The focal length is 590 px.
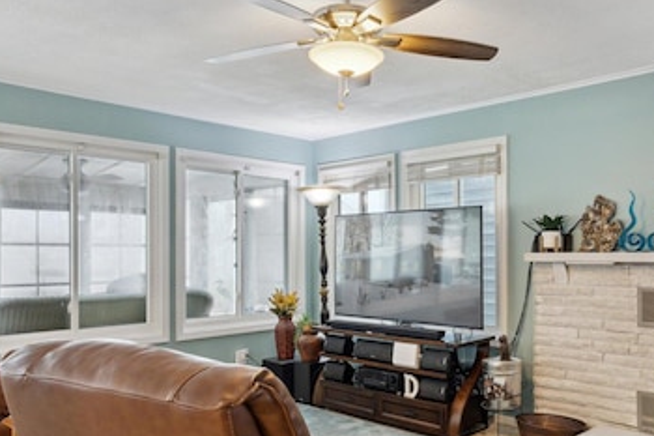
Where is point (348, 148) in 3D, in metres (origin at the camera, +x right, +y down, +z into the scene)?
(0.22, -0.65, 5.66)

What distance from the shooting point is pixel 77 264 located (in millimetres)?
4540

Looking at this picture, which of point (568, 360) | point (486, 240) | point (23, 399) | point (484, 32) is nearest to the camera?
point (23, 399)

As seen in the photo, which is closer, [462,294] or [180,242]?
[462,294]

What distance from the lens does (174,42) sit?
11.1ft

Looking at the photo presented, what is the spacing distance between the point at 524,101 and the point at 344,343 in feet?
7.54

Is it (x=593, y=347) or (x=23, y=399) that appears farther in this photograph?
(x=593, y=347)

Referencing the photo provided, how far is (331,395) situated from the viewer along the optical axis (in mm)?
4637

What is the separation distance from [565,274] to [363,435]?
1.77 m

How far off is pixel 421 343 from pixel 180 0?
257 centimetres

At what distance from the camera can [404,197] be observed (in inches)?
199

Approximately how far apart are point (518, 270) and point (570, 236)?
479 millimetres

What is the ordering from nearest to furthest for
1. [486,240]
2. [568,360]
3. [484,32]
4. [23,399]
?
1. [23,399]
2. [484,32]
3. [568,360]
4. [486,240]

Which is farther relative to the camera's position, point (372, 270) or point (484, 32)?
point (372, 270)

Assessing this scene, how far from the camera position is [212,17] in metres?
3.01

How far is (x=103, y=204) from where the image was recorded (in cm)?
470

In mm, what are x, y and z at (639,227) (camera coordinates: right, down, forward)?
(2005, 60, 3586)

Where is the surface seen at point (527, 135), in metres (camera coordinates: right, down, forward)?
(1.48, -0.60, 4.22)

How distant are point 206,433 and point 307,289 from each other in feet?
15.2

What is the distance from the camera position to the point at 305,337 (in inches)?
194

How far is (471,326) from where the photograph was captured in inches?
157

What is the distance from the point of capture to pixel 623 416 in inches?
136

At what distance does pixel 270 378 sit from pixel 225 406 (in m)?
0.11
